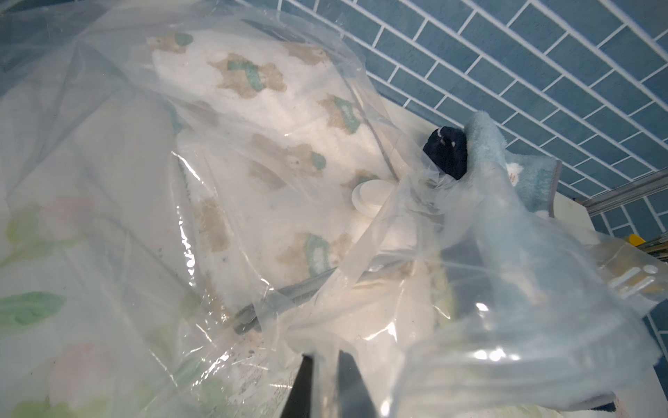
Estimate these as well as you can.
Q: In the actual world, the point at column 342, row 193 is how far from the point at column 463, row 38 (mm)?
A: 382 millimeters.
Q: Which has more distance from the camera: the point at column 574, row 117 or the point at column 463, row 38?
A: The point at column 574, row 117.
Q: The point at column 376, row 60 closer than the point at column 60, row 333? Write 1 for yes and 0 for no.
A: 0
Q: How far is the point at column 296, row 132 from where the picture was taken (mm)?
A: 270 millimeters.
